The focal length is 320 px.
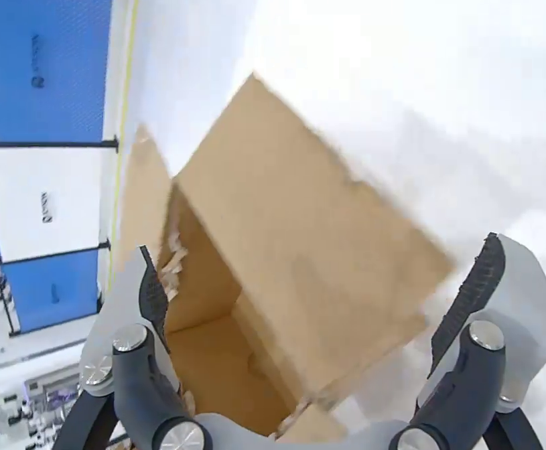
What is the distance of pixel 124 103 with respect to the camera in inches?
113.78

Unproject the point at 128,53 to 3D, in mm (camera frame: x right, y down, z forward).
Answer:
(-1157, -1360, 2662)

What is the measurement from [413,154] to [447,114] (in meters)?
0.05

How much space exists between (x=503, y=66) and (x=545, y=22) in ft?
0.13

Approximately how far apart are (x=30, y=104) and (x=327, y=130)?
2.98 m

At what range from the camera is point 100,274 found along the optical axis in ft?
13.06

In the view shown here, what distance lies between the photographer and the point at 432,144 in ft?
0.91

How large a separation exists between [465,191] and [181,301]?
38.6cm

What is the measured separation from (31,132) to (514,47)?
10.771 ft

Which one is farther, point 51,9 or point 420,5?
point 51,9

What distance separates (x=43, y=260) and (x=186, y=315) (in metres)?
3.71

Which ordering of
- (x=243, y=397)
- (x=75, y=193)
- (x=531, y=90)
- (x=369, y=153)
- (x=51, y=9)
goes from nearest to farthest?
(x=531, y=90) < (x=369, y=153) < (x=243, y=397) < (x=51, y=9) < (x=75, y=193)

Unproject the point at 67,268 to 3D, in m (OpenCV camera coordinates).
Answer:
(-2.220, 0.478, 3.686)

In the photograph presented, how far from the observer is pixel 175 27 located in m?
2.02

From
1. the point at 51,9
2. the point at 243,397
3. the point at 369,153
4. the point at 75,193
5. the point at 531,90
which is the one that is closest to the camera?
the point at 531,90

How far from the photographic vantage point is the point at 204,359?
49.2 cm

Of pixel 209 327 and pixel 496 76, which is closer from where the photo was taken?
pixel 496 76

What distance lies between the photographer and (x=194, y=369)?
474 mm

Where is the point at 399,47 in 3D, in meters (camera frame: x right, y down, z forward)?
(0.119, -0.171, 0.293)

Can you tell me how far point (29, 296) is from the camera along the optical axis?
11.862 ft

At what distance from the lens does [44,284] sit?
11.929ft

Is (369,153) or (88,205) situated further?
(88,205)

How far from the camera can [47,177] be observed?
2978 mm
